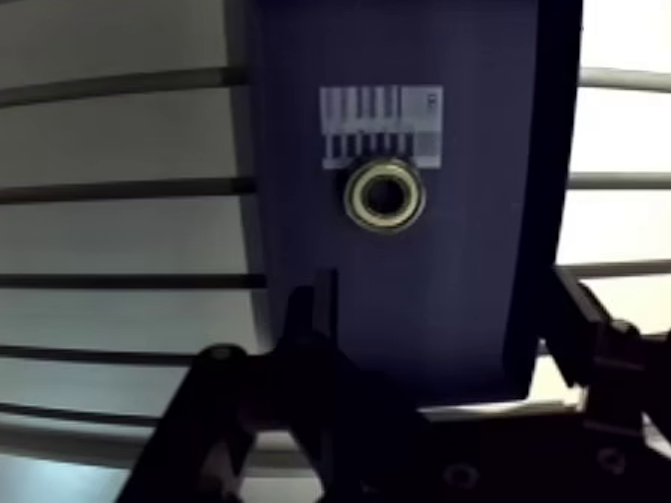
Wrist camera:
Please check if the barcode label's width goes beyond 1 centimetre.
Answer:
Yes
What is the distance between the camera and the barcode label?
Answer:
Maybe 23.6 centimetres.
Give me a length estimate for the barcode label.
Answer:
My estimate is 5.0 centimetres.
